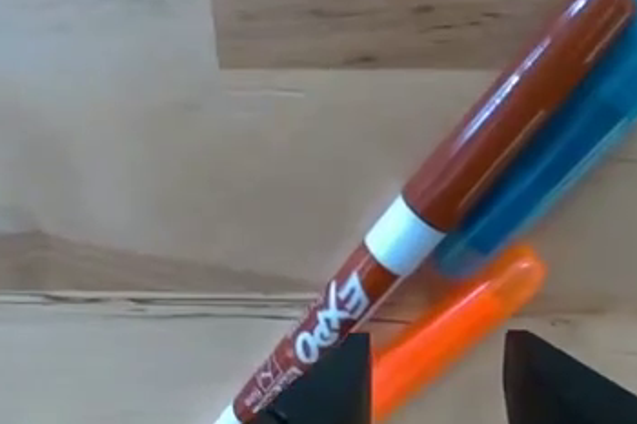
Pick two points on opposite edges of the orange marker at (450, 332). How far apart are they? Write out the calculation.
Real span: about 1.1 cm
Endpoints: (433, 310), (465, 351)
Span in pixels = sqrt((465 - 433)^2 + (351 - 310)^2) = 52 px
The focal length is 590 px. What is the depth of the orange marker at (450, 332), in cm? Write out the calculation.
Depth = focal length * real span / span in pixels = 590 * 1.1 / 52 = 12.5 cm
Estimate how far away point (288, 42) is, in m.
0.102
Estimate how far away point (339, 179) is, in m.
0.114
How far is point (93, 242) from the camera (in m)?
0.120
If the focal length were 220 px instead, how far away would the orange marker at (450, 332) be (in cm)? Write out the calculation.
Depth = focal length * real span / span in pixels = 220 * 1.1 / 52 = 4.7 cm
